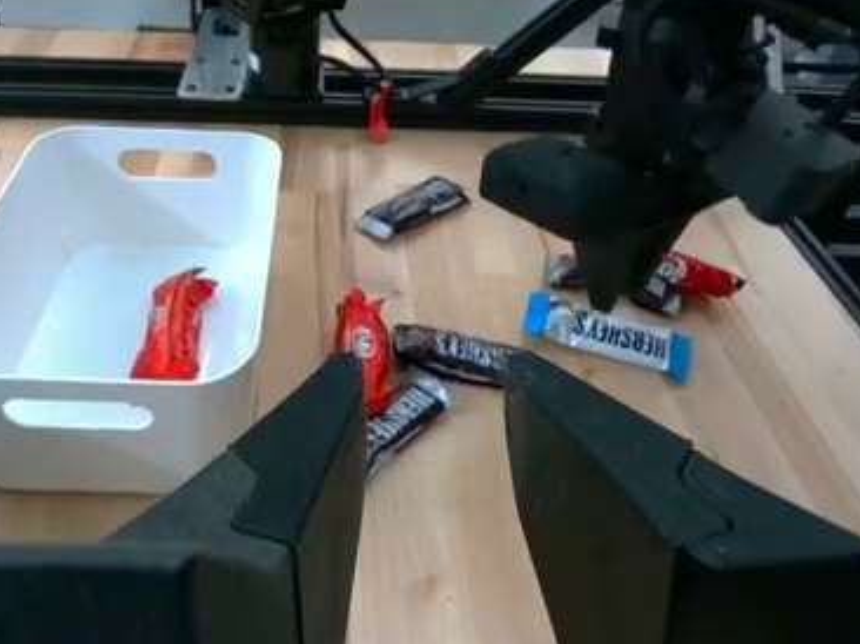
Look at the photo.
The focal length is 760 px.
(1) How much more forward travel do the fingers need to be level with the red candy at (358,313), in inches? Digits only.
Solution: 10.8
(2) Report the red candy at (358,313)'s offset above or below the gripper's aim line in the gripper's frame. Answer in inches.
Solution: down by 4.5
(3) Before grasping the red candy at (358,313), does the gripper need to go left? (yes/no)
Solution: Yes
